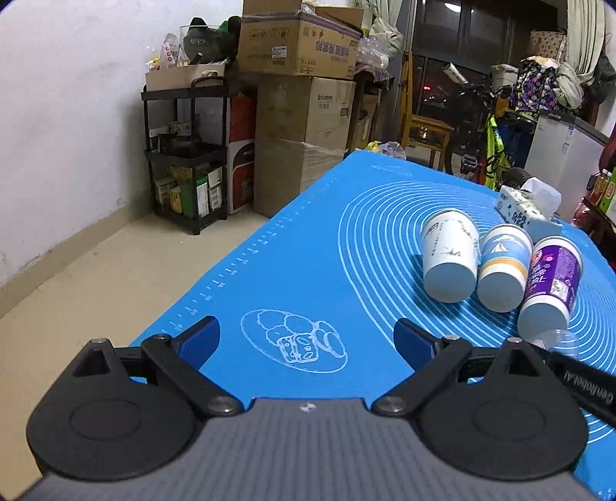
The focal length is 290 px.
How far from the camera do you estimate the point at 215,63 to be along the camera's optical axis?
32.21 inches

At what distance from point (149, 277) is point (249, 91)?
31.40 inches

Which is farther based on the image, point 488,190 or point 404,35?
point 404,35

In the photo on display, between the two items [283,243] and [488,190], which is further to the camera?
[488,190]

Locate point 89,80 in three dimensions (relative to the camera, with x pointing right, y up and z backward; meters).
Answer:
(-0.779, 0.604, -0.656)

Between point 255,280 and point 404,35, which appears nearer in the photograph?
point 255,280

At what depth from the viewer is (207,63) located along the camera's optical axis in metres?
0.843

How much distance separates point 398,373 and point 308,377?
66 mm

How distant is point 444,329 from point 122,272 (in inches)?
39.80

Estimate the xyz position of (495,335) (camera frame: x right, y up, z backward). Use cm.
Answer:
(17.6, -7.9, -22.1)

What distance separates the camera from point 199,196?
1.030 meters

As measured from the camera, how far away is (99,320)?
2.259 ft

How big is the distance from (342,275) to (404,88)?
2131 mm

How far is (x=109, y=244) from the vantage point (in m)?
0.979

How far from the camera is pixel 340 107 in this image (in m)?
1.096

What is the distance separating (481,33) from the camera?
193.3cm

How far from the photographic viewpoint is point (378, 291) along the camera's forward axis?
0.261 metres

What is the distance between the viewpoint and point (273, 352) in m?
0.196

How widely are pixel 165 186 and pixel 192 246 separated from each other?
31.5 centimetres

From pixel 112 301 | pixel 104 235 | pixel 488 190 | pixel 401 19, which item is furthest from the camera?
pixel 401 19

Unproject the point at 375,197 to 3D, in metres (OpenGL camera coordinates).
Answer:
(0.104, 0.083, -0.438)

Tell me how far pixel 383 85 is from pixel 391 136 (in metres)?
0.639

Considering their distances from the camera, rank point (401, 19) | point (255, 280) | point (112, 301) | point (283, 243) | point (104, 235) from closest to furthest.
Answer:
point (255, 280) < point (283, 243) < point (112, 301) < point (104, 235) < point (401, 19)
